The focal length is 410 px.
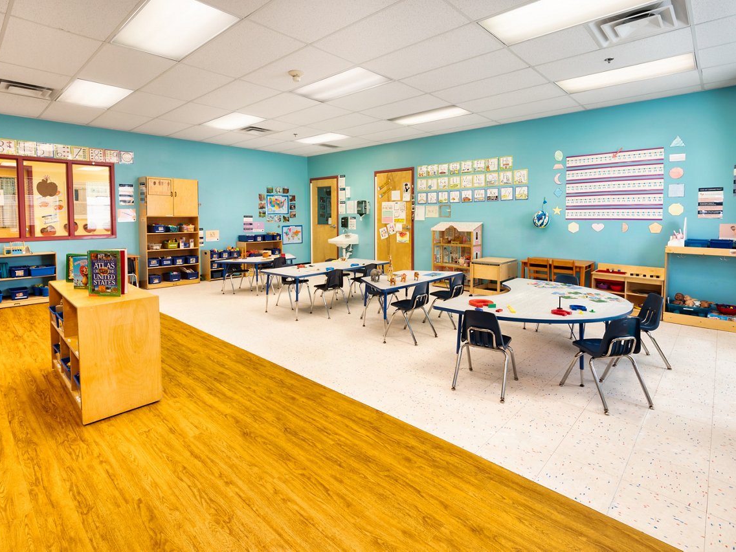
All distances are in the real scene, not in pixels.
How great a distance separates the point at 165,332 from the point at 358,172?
625cm

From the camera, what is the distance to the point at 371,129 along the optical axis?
7.83 meters

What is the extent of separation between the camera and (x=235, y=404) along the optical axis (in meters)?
3.26

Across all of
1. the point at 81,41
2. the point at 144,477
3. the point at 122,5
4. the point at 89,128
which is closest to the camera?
the point at 144,477

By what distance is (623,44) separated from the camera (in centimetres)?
412

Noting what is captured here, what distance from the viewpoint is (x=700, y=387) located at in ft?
11.8

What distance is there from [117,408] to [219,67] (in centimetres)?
369

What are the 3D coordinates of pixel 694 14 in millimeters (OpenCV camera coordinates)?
(2773, -2223, 3544)

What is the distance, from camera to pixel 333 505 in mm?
2132

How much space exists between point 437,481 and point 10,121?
27.5 ft

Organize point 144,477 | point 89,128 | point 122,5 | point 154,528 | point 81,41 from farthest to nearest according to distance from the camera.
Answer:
1. point 89,128
2. point 81,41
3. point 122,5
4. point 144,477
5. point 154,528

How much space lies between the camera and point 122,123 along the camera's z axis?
7.14m

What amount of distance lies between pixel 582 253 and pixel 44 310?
8.65 m

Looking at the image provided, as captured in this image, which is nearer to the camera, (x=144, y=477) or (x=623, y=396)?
(x=144, y=477)

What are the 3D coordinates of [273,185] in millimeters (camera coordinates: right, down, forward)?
(-2449, -2335, 10406)

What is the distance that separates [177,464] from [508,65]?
4976mm

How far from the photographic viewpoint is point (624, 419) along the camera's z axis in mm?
3038

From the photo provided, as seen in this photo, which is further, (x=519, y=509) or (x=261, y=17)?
(x=261, y=17)

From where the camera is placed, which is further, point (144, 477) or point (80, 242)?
point (80, 242)

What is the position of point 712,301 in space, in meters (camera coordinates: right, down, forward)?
(4.73, 0.35, 5.74)

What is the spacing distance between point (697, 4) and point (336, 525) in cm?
466

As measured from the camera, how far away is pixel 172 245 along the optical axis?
327 inches

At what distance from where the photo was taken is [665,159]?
5.92 meters
